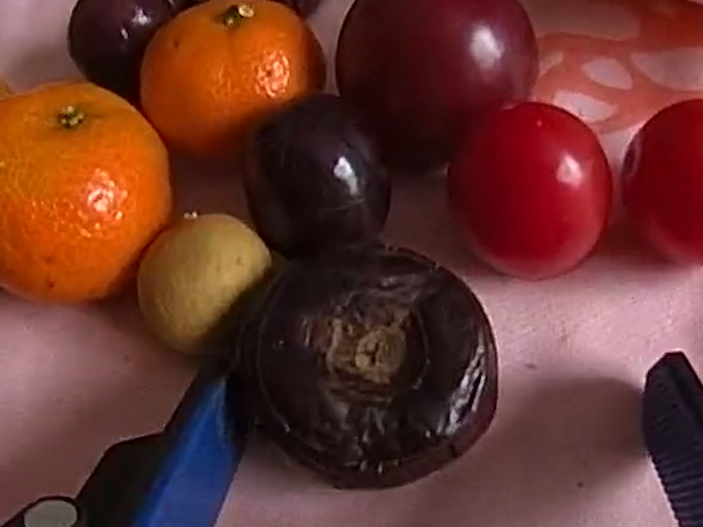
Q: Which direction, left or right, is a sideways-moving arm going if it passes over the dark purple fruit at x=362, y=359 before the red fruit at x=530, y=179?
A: right
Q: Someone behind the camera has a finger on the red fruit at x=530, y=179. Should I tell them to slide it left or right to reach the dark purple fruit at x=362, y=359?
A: left
